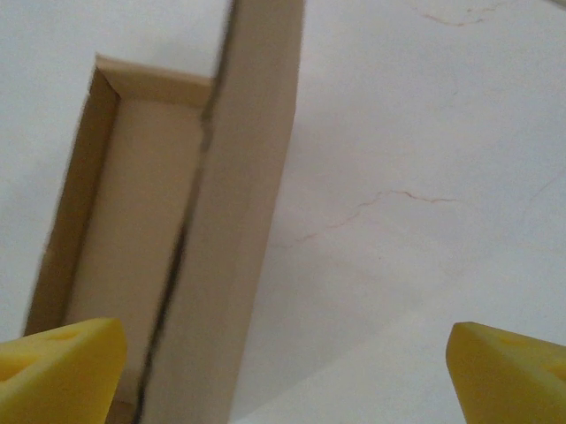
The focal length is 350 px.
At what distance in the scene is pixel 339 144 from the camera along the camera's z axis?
1.038 feet

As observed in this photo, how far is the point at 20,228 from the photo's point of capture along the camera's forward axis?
30.5 centimetres

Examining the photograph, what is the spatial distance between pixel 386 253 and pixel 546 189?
0.531 ft

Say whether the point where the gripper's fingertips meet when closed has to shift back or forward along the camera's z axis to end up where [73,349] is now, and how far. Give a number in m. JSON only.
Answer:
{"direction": "back", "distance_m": 0.021}

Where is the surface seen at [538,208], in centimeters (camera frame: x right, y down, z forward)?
(23.6, -0.4, 31.6)

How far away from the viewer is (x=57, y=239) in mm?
266

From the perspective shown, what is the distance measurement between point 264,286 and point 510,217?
0.23 m

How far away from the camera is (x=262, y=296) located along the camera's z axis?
306mm

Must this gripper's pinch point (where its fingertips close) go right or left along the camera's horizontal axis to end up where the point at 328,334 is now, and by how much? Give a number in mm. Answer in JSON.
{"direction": "right", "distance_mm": 40}

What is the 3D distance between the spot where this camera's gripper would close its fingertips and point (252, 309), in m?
0.21

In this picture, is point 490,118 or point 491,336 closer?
point 491,336

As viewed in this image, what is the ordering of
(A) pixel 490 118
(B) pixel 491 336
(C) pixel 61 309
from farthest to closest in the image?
(A) pixel 490 118
(C) pixel 61 309
(B) pixel 491 336

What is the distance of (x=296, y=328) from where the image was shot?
30.5 centimetres

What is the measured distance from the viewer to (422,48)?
32.4cm

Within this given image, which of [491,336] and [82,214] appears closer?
[491,336]

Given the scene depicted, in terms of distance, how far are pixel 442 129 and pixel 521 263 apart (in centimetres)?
14.2

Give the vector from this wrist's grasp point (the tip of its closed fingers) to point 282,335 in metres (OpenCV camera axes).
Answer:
(0.000, 0.074, 0.210)

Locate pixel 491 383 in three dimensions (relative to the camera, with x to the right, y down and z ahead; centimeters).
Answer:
(4.6, 3.8, 7.6)

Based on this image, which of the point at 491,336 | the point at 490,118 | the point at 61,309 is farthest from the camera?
the point at 490,118

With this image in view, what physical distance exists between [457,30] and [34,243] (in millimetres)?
435

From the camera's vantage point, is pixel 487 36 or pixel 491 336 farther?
pixel 487 36

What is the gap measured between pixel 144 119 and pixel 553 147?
1.237ft

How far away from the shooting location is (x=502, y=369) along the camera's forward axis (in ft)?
0.23

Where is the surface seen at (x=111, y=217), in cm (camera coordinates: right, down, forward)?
(-15.0, 0.5, 30.5)

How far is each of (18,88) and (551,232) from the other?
505 mm

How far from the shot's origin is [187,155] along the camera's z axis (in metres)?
0.31

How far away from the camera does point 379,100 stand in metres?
0.32
